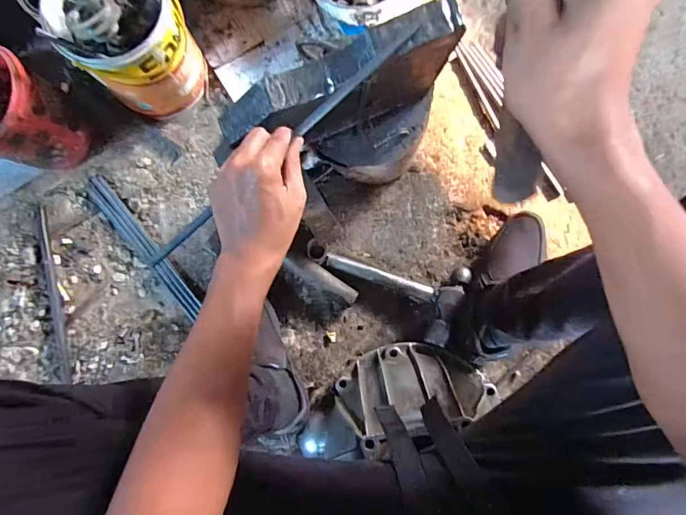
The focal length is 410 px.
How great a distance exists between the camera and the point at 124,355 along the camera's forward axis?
2.406 feet

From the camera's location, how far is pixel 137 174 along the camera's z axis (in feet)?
2.499

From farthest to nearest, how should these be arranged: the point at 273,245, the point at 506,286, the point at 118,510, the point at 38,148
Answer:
the point at 38,148, the point at 506,286, the point at 273,245, the point at 118,510

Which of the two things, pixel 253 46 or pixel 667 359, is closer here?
pixel 667 359

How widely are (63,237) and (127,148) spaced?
0.195 m

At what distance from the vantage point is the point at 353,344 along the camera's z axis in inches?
28.47

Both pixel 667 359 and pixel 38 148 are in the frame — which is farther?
pixel 38 148

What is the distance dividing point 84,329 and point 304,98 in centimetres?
59.3

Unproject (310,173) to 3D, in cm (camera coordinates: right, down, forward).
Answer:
(-5.8, -15.4, 76.6)

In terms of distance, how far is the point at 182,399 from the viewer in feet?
0.965

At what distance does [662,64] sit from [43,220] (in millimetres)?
1176

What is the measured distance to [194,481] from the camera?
27.9cm

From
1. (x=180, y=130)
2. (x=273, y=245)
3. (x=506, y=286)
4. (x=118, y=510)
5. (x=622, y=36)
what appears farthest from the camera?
(x=180, y=130)

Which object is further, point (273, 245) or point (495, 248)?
point (495, 248)

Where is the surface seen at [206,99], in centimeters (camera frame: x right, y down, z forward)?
(-25.4, -29.4, 78.2)

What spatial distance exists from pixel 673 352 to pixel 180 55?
2.422ft

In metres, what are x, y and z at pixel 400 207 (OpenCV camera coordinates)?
(0.105, -0.090, 0.749)

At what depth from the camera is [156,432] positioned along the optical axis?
0.284 meters

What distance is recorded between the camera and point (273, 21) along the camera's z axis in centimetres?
79.0

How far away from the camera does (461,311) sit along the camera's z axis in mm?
669

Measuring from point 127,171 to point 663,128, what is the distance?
984 mm

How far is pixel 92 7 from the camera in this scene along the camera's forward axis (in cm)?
58.6

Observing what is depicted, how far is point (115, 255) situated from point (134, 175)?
148 millimetres
